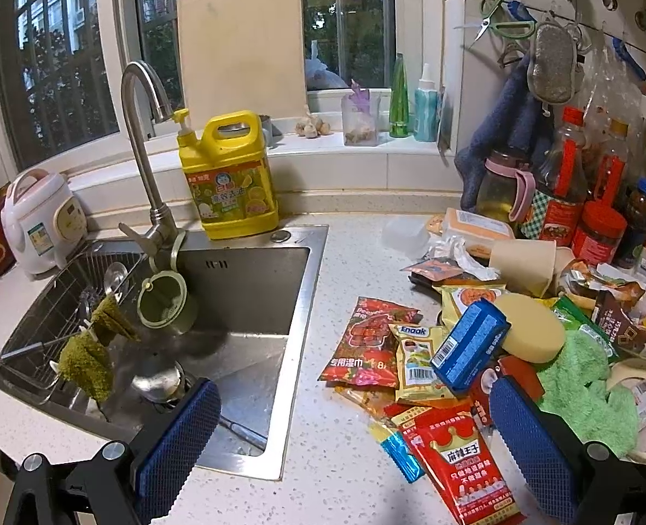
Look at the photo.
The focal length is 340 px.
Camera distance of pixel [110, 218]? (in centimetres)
Approximately 72.0 cm.
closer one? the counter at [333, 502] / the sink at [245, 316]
The counter.
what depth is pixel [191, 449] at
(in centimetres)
Approximately 8.5 cm.
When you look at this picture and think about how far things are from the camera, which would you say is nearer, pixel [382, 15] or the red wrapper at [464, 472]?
The red wrapper at [464, 472].
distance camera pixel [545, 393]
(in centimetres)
Approximately 27.3 cm.
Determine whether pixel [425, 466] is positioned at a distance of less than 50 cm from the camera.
Yes.
